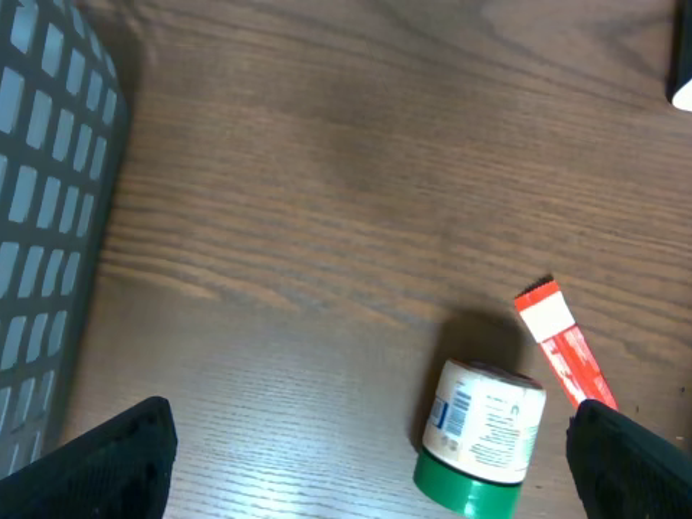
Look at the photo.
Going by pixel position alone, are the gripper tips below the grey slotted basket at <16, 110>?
Yep.
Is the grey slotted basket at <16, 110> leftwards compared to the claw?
yep
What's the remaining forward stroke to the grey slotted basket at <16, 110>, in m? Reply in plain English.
The remaining forward travel before the fingers are even with the grey slotted basket at <16, 110> is 0.140 meters.
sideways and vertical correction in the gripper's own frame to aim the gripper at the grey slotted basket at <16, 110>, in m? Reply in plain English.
To line the gripper up with the grey slotted basket at <16, 110> in its own frame, it should move 0.153 meters to the left and 0.042 meters up.
